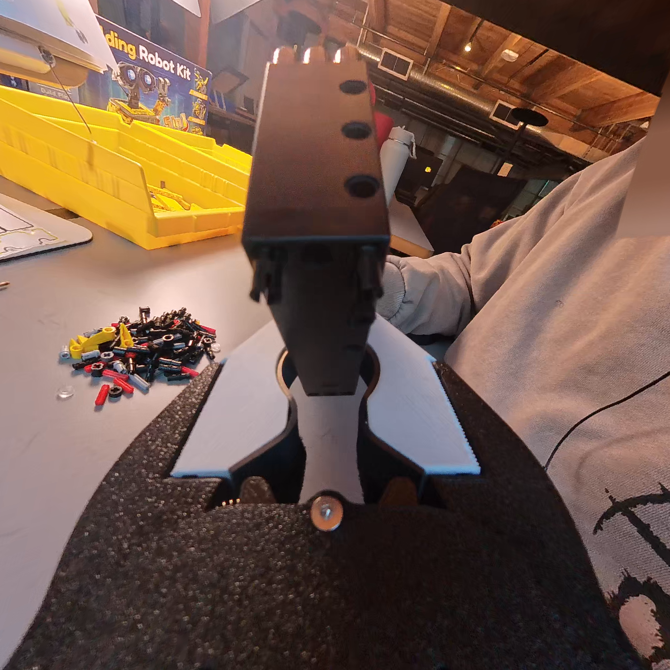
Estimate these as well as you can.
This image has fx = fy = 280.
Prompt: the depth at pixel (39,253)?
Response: Roughly 290 mm.

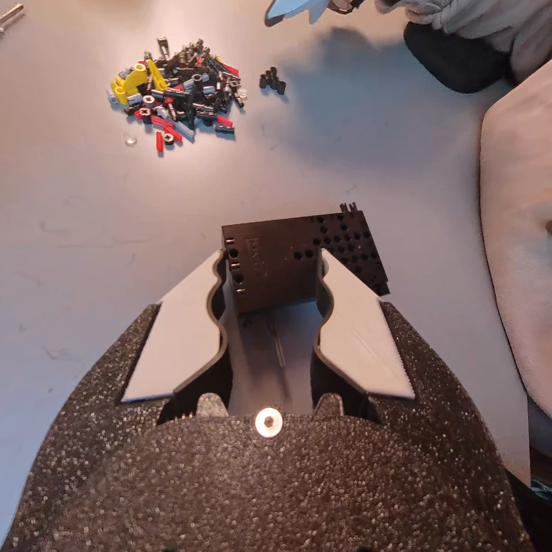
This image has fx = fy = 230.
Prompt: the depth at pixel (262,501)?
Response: Roughly 41 mm.

